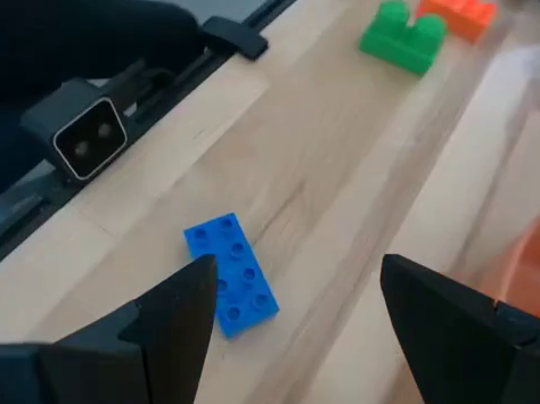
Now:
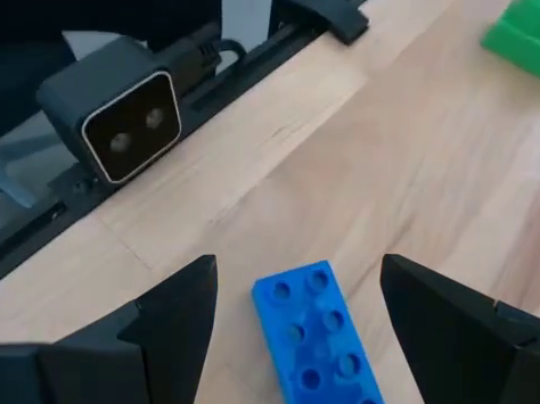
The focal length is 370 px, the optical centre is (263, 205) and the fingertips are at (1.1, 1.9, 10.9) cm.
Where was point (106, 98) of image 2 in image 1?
[68, 119]
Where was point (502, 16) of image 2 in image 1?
[368, 28]
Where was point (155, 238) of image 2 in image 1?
[115, 215]
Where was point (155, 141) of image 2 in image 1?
[108, 147]
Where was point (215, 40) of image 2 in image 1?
[144, 72]
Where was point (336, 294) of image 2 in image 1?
[239, 232]
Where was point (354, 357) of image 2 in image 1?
[251, 270]
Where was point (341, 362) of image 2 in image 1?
[241, 273]
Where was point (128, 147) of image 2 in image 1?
[88, 151]
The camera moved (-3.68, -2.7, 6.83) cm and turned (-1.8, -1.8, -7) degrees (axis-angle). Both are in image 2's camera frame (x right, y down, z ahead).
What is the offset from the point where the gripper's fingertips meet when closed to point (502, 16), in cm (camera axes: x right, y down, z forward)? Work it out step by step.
Same point in image 1: (368, 28)
Lens distortion: small
With the camera's turn undone = (368, 28) rotated by (1.8, 1.8, 7) degrees = (405, 27)
Disparity in x = 405 - 502 = -97 px
Pixels from centre = 405 - 263 = 142 px
Depth = (focal length * move right - pixels from centre * move ahead) / disparity = (370 * (-3.68) - 142 * 6.83) / (-97) = (-1361.6 - 969.86) / (-97) = -2331.46 / (-97) = 24.0 cm
Right of the camera: about 15.8 cm
Down from the camera: about -12.5 cm
Offset = (right, down, depth) - fingertips = (15.8, -12.5, 24.0) - (1.1, 1.9, 10.9) = (14.7, -14.4, 13.1) cm
Would the fingertips close on that exact spot? no
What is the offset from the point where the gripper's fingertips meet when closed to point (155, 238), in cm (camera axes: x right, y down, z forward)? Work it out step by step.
Same point in image 1: (115, 215)
Lens distortion: small
With the camera's turn undone = (115, 215) rotated by (1.8, 1.8, 7) degrees = (129, 186)
Disparity in y = 186 - 238 = -52 px
Pixels from centre = 186 - 205 = -19 px
Depth = (focal length * move down - pixels from centre * move ahead) / disparity = (370 * (-2.7) - (-19) * 6.83) / (-52) = (-999 - (-129.77)) / (-52) = -869.23 / (-52) = 16.7 cm
Right of the camera = (x - centre x) * depth / focal length = (155 - 263) * 16.7 / 370 = -4.9 cm
Down from the camera = (y - centre y) * depth / focal length = (238 - 205) * 16.7 / 370 = 1.5 cm
Offset = (right, down, depth) - fingertips = (-4.9, 1.5, 16.7) - (1.1, 1.9, 10.9) = (-6.0, -0.4, 5.8) cm
Would the fingertips close on that exact spot? no
